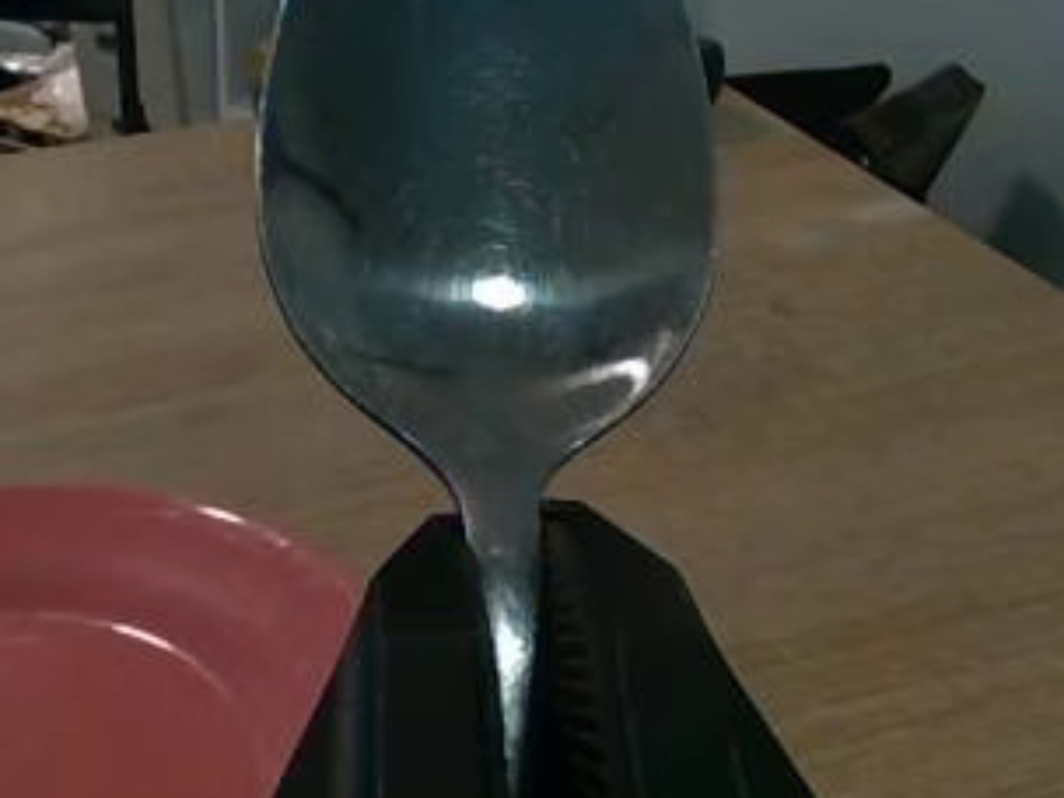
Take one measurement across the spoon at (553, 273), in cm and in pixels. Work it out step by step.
Physical span ≈ 3.8 cm
Opposite edges: (271, 273), (708, 273)
Span in pixels = 708 - 271 = 437 px
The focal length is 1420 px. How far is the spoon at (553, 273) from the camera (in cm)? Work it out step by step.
Depth = focal length × physical span / span in pixels = 1420 × 3.8 / 437 = 12.3 cm
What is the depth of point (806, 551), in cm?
36.2
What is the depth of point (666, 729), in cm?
7.5
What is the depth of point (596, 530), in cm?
9.8
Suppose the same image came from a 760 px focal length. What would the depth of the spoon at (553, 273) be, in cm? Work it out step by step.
Depth = focal length × physical span / span in pixels = 760 × 3.8 / 437 = 6.6 cm
